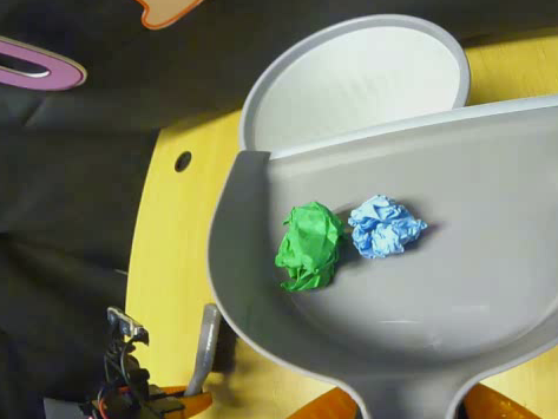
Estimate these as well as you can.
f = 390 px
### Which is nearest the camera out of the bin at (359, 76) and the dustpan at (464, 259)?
dustpan

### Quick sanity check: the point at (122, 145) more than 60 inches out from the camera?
No.

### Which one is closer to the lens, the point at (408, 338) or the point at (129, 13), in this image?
point at (408, 338)

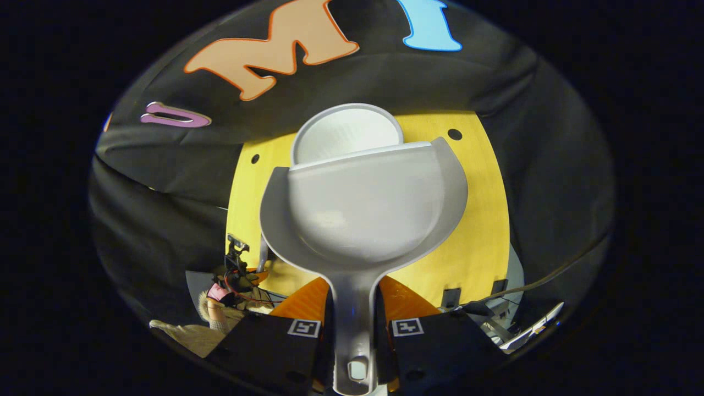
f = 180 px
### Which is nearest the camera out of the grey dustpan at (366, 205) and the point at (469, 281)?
grey dustpan at (366, 205)

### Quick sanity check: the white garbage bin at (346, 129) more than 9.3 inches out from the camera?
Yes.

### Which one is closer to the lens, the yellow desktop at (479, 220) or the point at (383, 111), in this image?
point at (383, 111)

